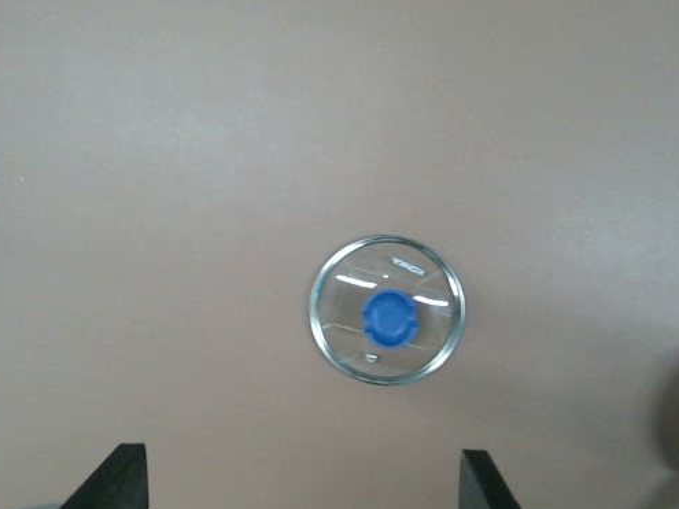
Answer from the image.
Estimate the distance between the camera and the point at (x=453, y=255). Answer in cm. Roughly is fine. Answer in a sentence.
The point at (x=453, y=255) sits 60 centimeters from the camera.
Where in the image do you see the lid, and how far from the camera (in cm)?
(x=387, y=309), 55 centimeters
